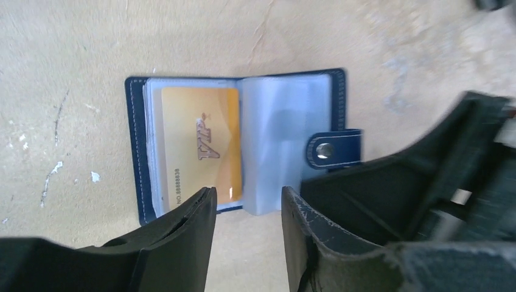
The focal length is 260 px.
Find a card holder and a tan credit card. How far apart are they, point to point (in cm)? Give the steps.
Card holder: pixel (323, 118), depth ≈ 17.7 cm
Tan credit card: pixel (201, 127), depth ≈ 18.7 cm
Offset in the image plane ≈ 8.5 cm
Depth offset = 18.7 - 17.7 = 1.0 cm
Total distance = √(offset in the image plane² + depth offset²) = √(8.5² + 1.0²) = 8.6 cm
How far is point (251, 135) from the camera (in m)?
0.186
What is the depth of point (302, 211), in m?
0.103
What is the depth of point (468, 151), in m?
0.109
